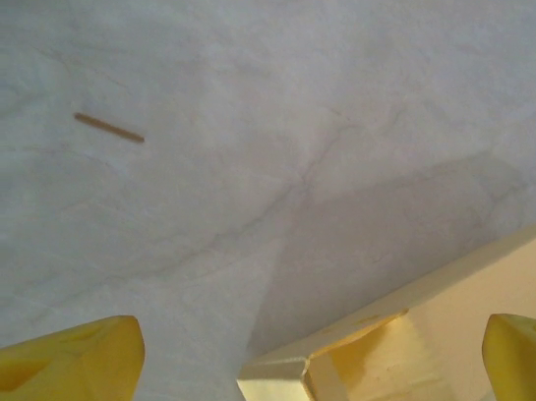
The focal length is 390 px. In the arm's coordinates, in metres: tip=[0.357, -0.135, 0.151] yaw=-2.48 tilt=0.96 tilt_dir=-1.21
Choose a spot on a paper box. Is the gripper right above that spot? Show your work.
Paper box: at (398, 362)
Where the gripper would land: (213, 357)
Error right in the picture ≈ 0.051 m
Error up in the picture ≈ -0.004 m
Picture right, in the arm's axes = (cos(yaw), sin(yaw)) = (cos(-2.48), sin(-2.48)) = (-0.789, -0.614)
Picture up, in the arm's axes = (-sin(yaw), cos(yaw)) = (0.614, -0.789)
Move = error right × picture right + error up × picture up = 0.051 × (-0.789, -0.614) + (-0.004) × (0.614, -0.789) = (-0.043, -0.028) m
Goal = tip + move = (0.357, -0.135) + (-0.043, -0.028) = (0.314, -0.163) m
Length of the move = √((-0.043)² + (-0.028)²) = 0.051 m
Lined up (within 0.02 m)? 0.051 ≥ 0.02, so no
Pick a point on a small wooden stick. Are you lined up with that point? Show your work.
Small wooden stick: at (80, 116)
Where the gripper would land: (213, 357)
Error right in the picture ≈ -0.090 m
Error up in the picture ≈ 0.127 m
Picture right, in the arm's axes = (cos(yaw), sin(yaw)) = (cos(-2.48), sin(-2.48)) = (-0.789, -0.614)
Picture up, in the arm's axes = (-sin(yaw), cos(yaw)) = (0.614, -0.789)
Move = error right × picture right + error up × picture up = -0.090 × (-0.789, -0.614) + 0.127 × (0.614, -0.789) = (0.149, -0.045) m
Goal = tip + move = (0.357, -0.135) + (0.149, -0.045) = (0.506, -0.180) m
Length of the move = √(0.149² + (-0.045)²) = 0.156 m
Lined up (within 0.02 m)? 0.156 ≥ 0.02, so no
